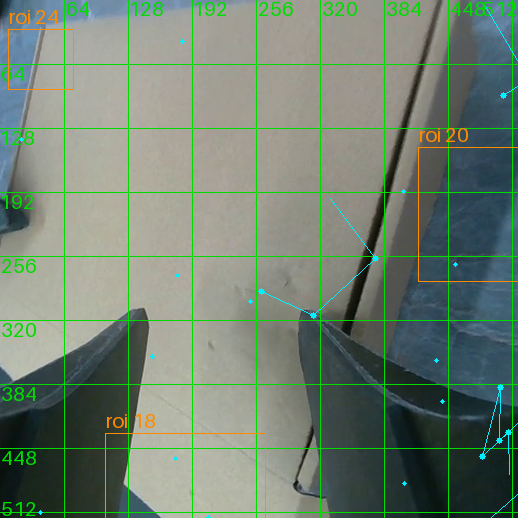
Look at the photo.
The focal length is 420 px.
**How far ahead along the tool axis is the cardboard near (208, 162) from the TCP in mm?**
72 mm

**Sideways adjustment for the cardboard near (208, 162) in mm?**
6 mm left

